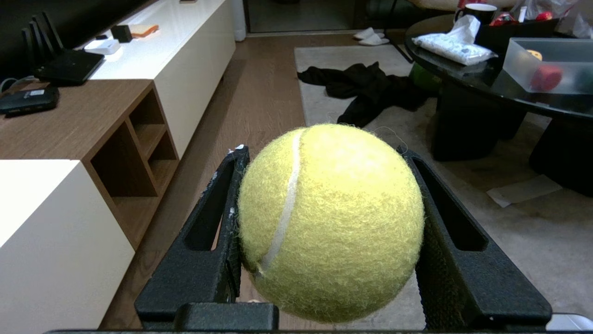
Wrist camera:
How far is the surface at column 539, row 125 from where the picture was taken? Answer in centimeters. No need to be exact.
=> 131 centimeters.
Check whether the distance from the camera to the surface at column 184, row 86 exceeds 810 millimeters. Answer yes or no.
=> Yes.
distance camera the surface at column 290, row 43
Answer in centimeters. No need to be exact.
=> 223 centimeters.
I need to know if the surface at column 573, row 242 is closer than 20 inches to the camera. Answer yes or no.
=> No.
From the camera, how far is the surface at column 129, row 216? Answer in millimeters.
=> 832 millimeters.
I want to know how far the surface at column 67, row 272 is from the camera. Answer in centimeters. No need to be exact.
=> 54 centimeters.
